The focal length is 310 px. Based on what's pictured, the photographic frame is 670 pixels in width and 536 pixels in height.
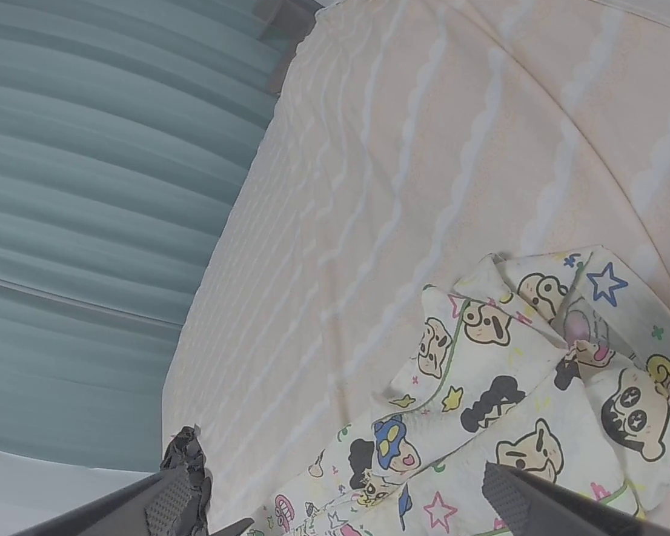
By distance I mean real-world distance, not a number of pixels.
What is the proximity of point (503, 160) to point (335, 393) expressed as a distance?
28.7cm

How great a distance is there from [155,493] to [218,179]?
5.162 feet

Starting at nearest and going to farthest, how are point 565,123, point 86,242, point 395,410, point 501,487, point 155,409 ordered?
point 501,487 < point 565,123 < point 395,410 < point 86,242 < point 155,409

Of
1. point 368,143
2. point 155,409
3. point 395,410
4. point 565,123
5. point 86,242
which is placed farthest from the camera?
point 155,409

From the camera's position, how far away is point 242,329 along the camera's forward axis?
2.268ft

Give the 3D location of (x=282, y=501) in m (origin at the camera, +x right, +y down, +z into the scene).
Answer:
(-0.070, 0.308, 0.344)

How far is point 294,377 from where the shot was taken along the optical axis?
1.440 feet

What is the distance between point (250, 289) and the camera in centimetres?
73.1

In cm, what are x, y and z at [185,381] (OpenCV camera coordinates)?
(-58.1, 42.5, 108.7)

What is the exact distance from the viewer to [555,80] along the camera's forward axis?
0.617ft

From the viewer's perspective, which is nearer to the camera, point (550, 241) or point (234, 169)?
point (550, 241)

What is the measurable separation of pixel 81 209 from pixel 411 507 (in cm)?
170.8

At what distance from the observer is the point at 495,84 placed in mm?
225

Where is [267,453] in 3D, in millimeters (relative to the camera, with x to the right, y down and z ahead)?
(-107, 289, 433)

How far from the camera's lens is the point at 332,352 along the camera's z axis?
37.2cm

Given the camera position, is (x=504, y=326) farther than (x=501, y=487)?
Yes

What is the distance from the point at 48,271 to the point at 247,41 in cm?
147.1

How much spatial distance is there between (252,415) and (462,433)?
0.435 meters

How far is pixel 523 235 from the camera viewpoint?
21.0 cm

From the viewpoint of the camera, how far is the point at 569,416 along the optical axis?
132mm

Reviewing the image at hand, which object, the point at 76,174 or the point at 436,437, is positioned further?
the point at 76,174

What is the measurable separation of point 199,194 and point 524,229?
1516mm

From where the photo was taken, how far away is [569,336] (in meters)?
0.170
